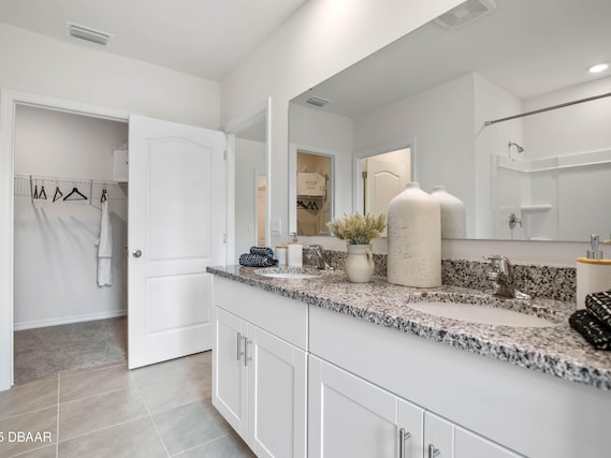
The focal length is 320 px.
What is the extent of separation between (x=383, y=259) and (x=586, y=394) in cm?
102

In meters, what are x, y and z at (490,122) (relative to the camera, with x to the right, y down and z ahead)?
(0.66, -0.38, 1.14)

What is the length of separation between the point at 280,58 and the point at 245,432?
2257mm

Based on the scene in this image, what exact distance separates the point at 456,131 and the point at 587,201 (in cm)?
49

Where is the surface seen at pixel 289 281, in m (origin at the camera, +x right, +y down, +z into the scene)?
(-0.07, 0.22, 1.33)

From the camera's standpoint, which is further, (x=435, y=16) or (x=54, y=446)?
(x=54, y=446)

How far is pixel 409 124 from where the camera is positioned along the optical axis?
4.64 feet

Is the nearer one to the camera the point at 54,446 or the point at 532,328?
the point at 532,328

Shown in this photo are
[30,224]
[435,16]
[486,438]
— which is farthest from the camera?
[30,224]

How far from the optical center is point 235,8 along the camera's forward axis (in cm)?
205

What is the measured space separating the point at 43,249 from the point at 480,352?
4.33 m

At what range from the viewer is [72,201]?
12.0ft

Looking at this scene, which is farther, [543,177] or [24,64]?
[24,64]

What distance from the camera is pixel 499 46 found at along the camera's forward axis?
112 cm

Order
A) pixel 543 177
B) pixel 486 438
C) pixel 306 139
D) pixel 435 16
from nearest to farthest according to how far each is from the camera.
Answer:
pixel 486 438
pixel 543 177
pixel 435 16
pixel 306 139

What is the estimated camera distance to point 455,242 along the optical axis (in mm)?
1260

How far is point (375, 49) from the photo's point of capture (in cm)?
155

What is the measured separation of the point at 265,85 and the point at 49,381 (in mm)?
2649

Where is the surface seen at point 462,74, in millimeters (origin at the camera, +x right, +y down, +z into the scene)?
(608, -599, 1236)

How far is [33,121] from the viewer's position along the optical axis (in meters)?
3.45

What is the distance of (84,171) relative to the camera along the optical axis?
3721 millimetres

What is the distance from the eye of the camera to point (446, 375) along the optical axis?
2.23ft

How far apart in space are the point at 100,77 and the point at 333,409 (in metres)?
2.92
